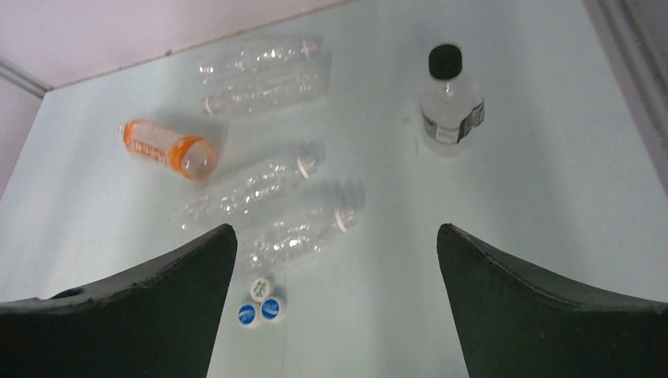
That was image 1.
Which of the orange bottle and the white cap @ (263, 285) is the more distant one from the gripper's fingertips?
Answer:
The orange bottle
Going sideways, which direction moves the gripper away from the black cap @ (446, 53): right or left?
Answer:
Left
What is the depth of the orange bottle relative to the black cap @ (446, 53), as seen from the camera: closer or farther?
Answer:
Farther
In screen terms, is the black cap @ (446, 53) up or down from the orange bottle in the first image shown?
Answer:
Up
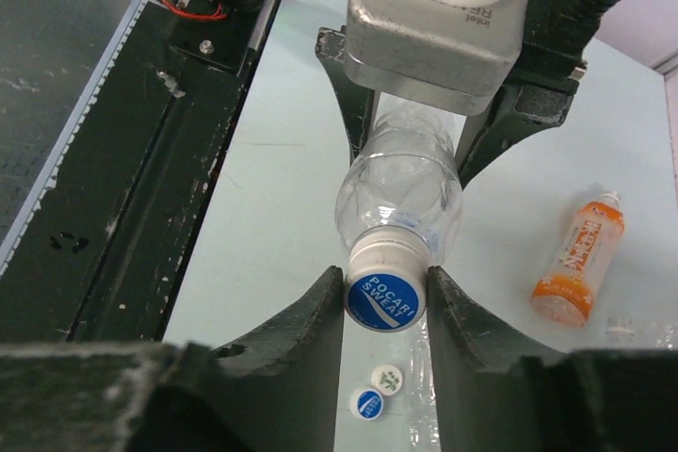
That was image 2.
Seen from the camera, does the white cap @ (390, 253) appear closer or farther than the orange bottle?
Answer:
Closer
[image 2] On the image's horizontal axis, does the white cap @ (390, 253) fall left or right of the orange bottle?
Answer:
Left
